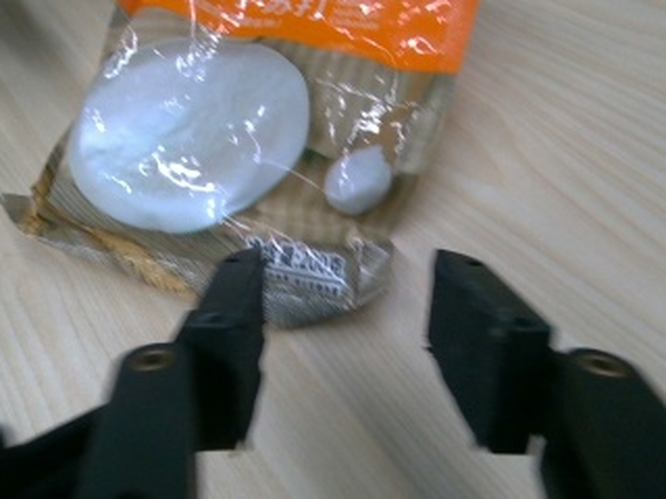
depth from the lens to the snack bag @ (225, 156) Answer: ~15cm.
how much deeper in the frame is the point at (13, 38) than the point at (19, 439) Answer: ~10cm.
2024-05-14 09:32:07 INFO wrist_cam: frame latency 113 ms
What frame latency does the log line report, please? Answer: 113 ms
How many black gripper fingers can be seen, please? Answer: There are two black gripper fingers.
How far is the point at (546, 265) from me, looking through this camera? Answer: ~16cm.
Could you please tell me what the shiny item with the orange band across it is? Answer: A plastic packet
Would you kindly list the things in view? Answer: A shiny packet with an orange band, a pale wood-grain surface and a black gripper are in view.
